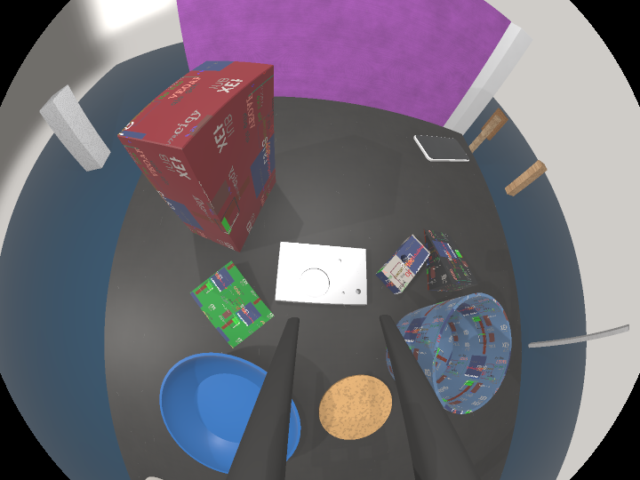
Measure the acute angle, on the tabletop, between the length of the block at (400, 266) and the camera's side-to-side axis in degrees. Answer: approx. 44 deg
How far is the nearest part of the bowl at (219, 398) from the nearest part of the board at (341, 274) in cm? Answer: approx. 8.2 centimeters
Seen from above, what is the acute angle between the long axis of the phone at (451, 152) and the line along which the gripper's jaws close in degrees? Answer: approx. 15 deg
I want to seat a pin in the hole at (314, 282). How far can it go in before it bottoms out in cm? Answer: approx. 0.5 centimeters
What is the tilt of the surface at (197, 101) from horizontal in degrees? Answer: approx. 0 deg
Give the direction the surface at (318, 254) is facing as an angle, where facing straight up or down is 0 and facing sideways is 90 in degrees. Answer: approx. 0 deg
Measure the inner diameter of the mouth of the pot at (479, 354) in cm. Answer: approx. 12.5 centimeters
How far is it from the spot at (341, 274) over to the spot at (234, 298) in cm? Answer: approx. 14.0 centimeters
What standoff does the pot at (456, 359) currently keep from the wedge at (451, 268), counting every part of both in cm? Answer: approx. 2.5 centimeters
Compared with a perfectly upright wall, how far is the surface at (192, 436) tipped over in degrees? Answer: approx. 41 deg
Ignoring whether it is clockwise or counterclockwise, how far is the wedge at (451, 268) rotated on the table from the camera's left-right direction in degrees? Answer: approx. 84 deg
